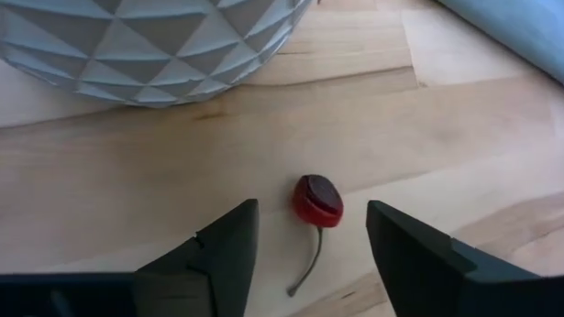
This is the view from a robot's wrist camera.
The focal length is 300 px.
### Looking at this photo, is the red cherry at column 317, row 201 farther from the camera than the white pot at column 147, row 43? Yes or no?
Yes

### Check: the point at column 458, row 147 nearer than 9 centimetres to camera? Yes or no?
No

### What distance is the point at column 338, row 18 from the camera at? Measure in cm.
About 14.6 centimetres

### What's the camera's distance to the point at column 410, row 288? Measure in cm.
About 7.6 centimetres

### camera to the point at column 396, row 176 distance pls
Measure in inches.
About 5.8 inches

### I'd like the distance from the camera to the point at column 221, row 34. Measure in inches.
About 2.7 inches

